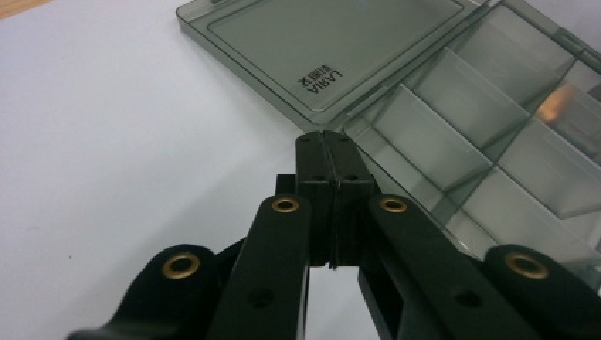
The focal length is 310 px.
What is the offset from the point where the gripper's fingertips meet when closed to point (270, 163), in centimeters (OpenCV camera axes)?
(-2.2, 0.1, 7.2)

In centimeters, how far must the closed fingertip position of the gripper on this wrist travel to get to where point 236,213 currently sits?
7.3

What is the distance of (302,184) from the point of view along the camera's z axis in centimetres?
8.6

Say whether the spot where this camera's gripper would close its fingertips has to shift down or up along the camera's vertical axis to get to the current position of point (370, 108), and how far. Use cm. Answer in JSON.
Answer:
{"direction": "up", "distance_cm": 2.7}

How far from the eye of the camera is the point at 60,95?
173 mm

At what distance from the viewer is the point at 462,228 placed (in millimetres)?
182

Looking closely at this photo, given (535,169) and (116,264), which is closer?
(116,264)

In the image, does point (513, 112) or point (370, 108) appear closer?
point (370, 108)

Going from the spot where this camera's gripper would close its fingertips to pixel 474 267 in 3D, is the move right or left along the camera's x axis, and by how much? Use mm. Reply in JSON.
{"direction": "right", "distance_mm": 28}

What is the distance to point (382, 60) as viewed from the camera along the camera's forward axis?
230mm

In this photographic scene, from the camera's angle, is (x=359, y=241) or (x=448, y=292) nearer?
(x=448, y=292)

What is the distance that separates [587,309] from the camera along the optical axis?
51 millimetres

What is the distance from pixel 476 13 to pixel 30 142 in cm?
27.9

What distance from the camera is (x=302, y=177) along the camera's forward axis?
0.087m

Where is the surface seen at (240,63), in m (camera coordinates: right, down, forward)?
(-0.038, -0.068, 0.194)

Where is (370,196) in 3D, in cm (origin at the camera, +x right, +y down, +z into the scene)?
(2.0, 0.7, 8.6)

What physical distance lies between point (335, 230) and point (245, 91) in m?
0.137

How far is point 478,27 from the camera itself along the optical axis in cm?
20.9

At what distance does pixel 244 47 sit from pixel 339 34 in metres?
0.076

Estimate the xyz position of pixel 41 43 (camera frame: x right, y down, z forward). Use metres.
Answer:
(-0.156, -0.077, 0.185)

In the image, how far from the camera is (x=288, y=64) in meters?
0.210

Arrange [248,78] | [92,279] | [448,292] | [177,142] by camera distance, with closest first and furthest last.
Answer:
[448,292]
[92,279]
[177,142]
[248,78]

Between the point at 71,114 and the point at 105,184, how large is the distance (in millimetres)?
49

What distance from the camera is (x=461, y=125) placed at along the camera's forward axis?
20.5 cm

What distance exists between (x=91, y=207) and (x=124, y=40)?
0.113m

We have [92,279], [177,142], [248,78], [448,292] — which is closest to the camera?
[448,292]

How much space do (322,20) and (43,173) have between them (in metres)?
0.207
